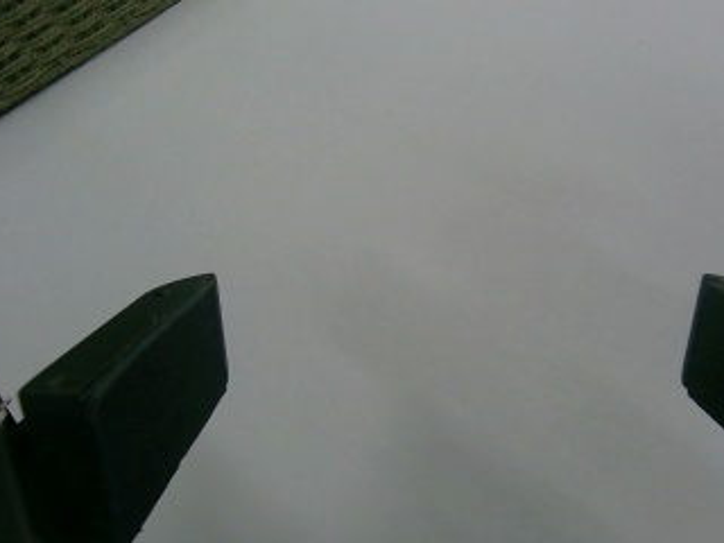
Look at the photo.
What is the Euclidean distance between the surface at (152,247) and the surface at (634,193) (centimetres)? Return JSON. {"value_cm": 24.0}
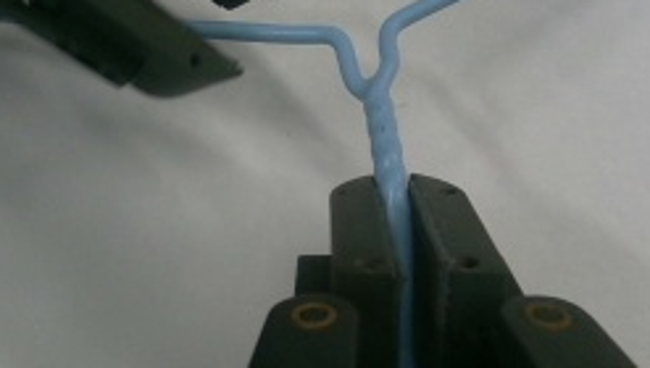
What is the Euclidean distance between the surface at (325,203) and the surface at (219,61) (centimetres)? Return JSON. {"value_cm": 4.8}
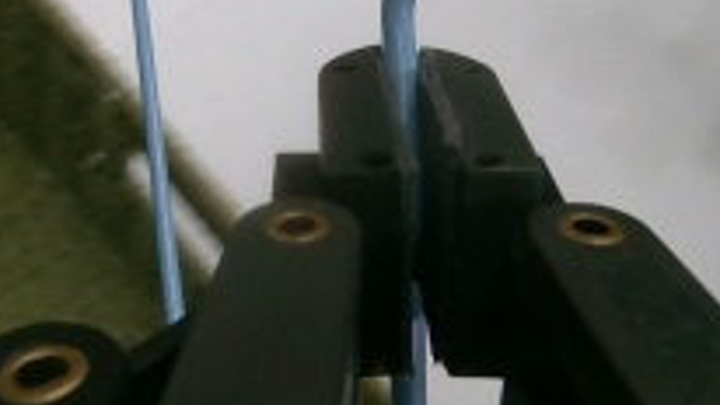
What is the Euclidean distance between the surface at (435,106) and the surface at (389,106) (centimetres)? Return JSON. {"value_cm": 0.6}
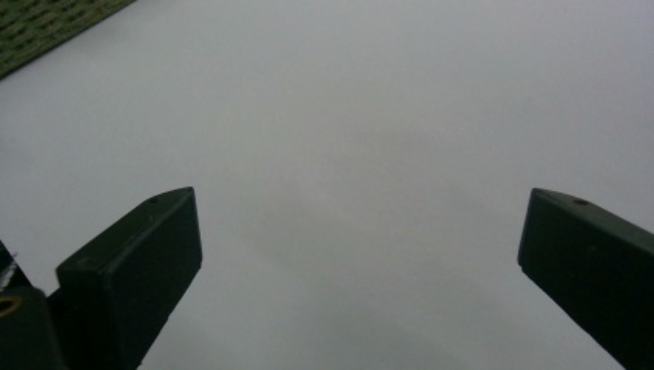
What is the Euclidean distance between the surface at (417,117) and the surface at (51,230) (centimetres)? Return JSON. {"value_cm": 26.6}
